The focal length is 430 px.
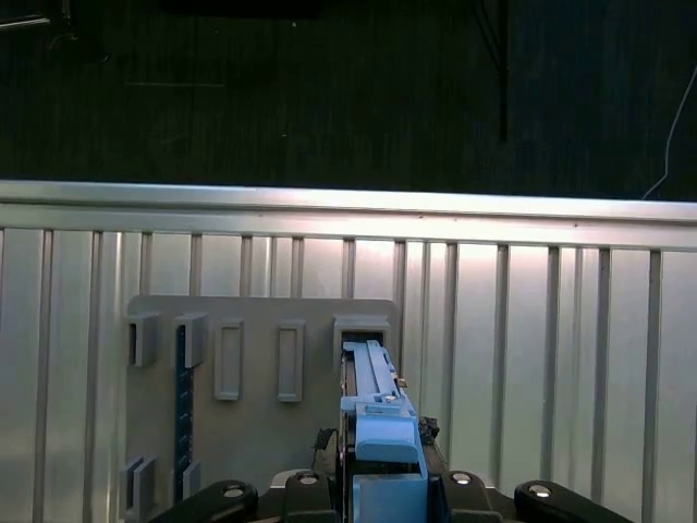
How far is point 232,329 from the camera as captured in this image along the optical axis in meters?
0.318

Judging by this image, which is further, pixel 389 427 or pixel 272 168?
pixel 272 168

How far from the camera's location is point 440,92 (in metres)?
1.130

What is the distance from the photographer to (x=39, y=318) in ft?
1.098

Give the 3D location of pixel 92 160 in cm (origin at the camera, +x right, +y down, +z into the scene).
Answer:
(-67.9, -28.5, 114.0)

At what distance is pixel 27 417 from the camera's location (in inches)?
13.17

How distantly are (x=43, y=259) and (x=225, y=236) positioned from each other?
0.145 metres

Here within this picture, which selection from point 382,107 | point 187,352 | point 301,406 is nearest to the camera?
point 187,352

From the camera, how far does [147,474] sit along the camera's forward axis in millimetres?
315

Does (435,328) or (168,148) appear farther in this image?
(168,148)

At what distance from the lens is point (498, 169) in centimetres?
113.0

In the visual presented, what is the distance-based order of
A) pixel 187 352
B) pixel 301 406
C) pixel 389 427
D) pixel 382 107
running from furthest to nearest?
pixel 382 107 > pixel 301 406 > pixel 187 352 > pixel 389 427

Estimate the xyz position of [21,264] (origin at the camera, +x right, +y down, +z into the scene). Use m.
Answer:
(-0.255, -0.003, 0.334)

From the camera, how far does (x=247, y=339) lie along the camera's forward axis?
32.3cm

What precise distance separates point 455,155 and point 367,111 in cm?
25.8

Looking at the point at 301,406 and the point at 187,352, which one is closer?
the point at 187,352

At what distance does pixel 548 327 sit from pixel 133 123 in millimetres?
1164

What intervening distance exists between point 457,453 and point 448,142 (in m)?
0.942

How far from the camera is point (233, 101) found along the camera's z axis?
44.68 inches

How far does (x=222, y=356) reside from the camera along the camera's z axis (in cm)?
31.7

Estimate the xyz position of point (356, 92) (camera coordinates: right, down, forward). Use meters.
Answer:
(0.026, -0.461, 1.132)

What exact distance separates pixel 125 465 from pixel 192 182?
36.97 inches

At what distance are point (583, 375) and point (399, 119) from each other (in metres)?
0.927
